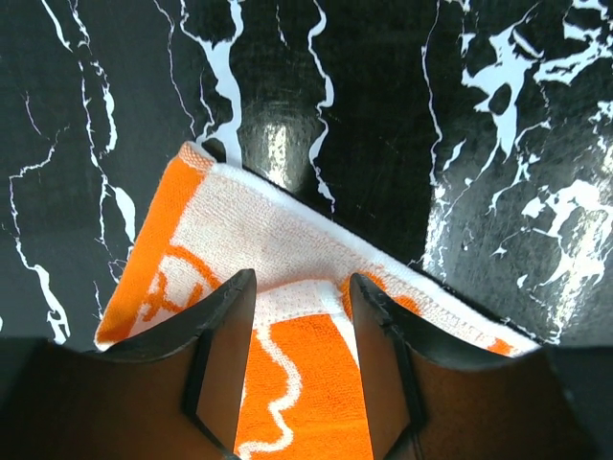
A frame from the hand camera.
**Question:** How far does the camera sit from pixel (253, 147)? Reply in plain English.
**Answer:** From where the picture was taken, pixel (253, 147) is about 0.147 meters away.

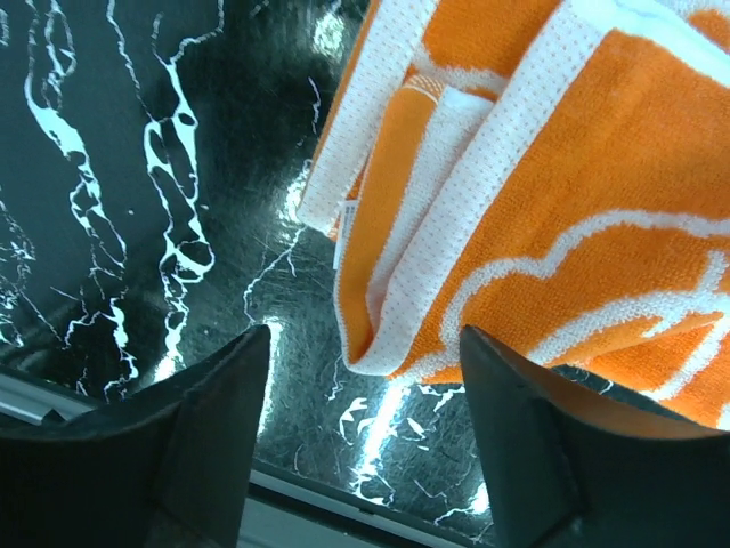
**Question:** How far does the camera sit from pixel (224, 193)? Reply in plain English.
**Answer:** From where the picture was taken, pixel (224, 193) is about 0.194 meters away.

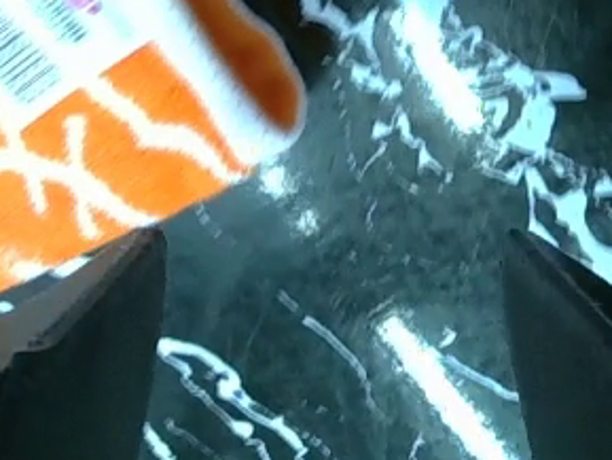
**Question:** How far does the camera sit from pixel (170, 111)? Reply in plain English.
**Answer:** From where the picture was taken, pixel (170, 111) is about 0.176 meters away.

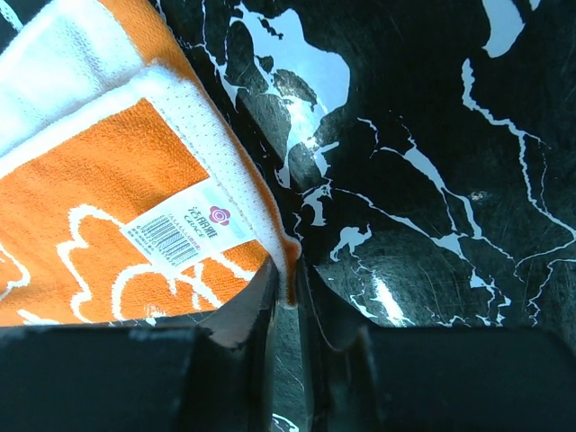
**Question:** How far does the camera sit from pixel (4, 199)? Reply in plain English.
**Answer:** From where the picture was taken, pixel (4, 199) is about 0.171 meters away.

